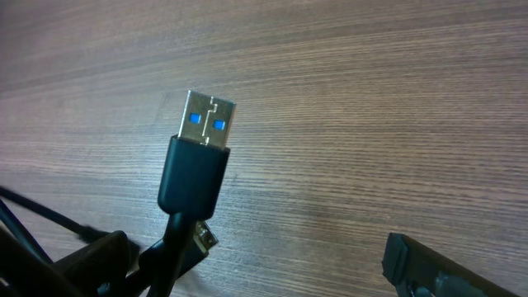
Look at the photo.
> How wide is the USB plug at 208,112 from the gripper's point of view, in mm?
16mm
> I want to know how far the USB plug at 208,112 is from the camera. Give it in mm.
94mm
